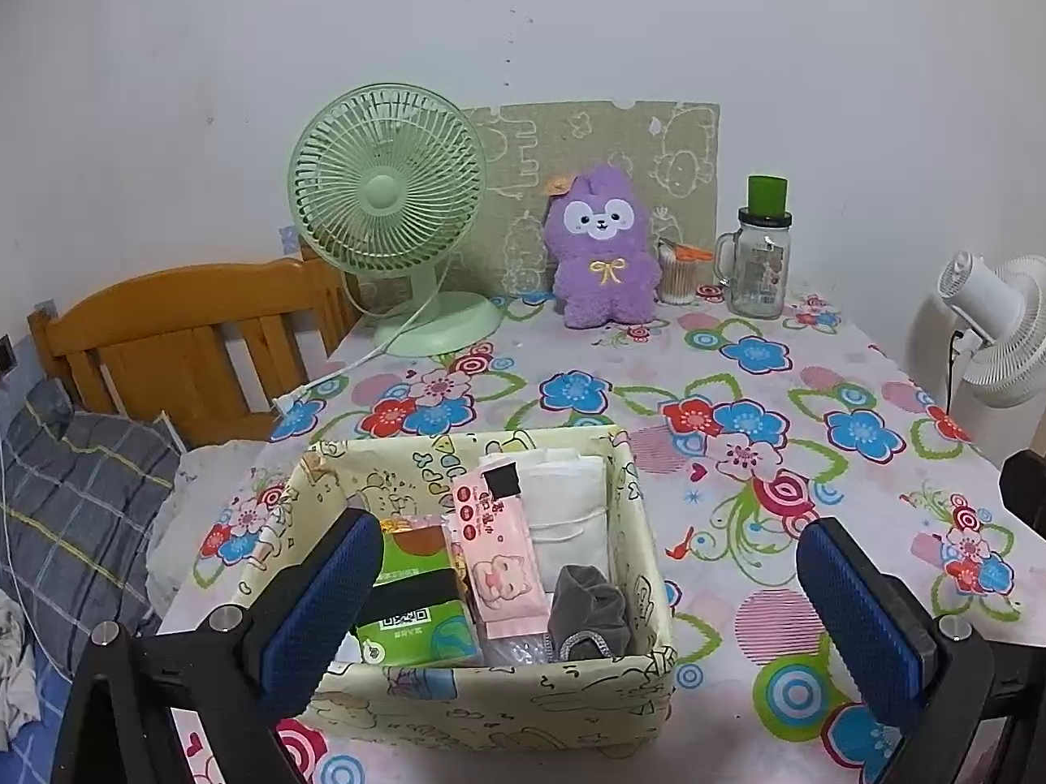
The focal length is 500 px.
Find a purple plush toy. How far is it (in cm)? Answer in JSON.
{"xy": [597, 230], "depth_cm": 62.1}
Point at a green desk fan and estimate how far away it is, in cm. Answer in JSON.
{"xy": [389, 168], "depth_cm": 44.4}
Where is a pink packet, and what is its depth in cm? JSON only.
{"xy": [489, 523], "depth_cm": 25.0}
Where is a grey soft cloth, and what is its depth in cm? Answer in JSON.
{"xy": [588, 618], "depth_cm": 20.7}
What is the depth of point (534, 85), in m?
0.614
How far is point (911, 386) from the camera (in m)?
0.485
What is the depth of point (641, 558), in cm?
20.6
